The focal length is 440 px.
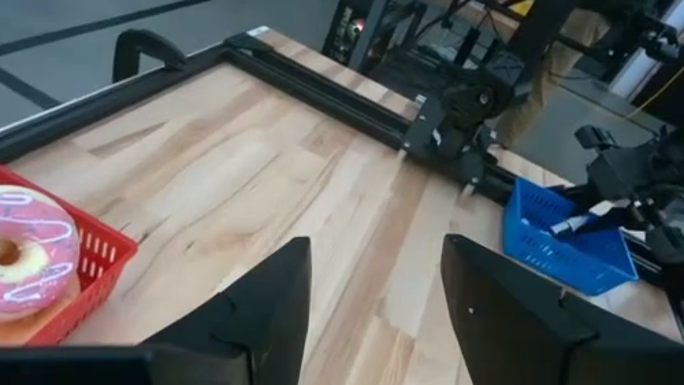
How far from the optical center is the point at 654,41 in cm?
156.3

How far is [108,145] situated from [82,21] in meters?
2.345

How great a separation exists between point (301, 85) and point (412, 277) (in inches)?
14.12

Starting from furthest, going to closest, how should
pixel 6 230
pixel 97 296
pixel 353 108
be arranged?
pixel 353 108 → pixel 97 296 → pixel 6 230

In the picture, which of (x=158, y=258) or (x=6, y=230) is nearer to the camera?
(x=6, y=230)

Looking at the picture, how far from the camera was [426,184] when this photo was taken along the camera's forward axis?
2.037ft

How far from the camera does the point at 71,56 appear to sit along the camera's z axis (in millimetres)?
2045

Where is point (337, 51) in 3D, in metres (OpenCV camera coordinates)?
(-0.028, -0.832, 2.586)

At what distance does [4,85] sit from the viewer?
1.749 m

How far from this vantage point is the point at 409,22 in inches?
112.70

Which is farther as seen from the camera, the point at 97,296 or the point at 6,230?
the point at 97,296

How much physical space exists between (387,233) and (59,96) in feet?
6.014

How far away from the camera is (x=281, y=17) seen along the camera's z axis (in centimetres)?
333.6

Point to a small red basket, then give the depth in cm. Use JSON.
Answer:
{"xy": [107, 251], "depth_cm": 32.6}

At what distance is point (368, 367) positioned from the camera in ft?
1.231

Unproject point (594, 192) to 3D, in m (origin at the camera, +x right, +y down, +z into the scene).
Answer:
(0.332, 0.000, 0.579)

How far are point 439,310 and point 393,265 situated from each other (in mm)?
66

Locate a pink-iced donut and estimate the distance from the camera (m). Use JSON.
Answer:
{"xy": [2, 254], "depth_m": 0.266}

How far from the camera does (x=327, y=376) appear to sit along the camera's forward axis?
357mm
